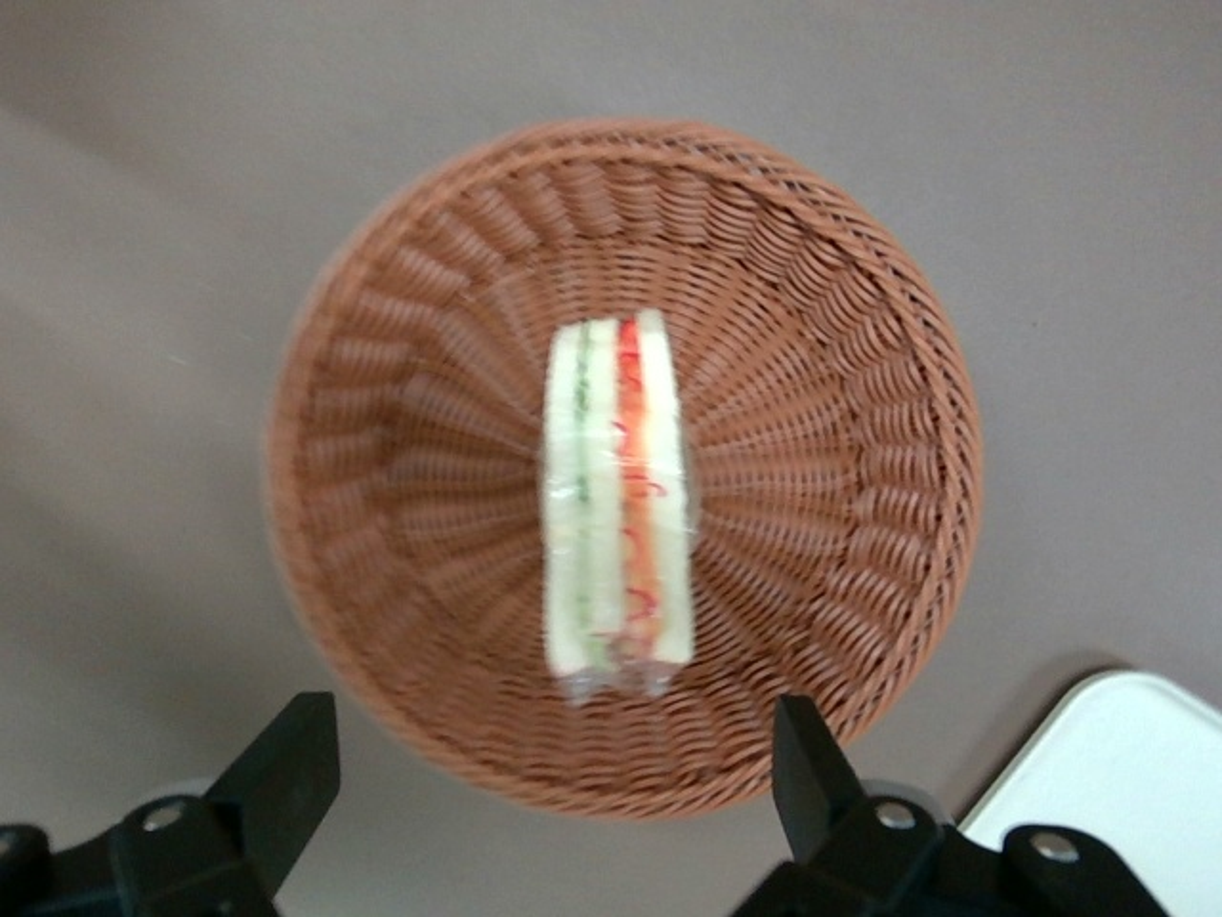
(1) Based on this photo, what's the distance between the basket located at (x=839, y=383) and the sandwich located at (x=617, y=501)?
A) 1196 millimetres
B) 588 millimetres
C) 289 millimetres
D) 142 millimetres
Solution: D
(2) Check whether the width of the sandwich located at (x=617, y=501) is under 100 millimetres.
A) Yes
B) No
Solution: A
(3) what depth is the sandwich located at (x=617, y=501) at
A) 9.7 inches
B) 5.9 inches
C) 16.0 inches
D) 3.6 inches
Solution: A
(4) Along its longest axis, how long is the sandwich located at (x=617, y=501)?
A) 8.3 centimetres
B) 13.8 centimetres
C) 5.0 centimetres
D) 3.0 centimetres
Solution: B
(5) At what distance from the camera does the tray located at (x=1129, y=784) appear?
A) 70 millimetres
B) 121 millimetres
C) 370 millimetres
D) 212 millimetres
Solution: C
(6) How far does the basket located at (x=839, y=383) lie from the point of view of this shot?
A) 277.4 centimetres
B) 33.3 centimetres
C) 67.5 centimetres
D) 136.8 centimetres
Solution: B
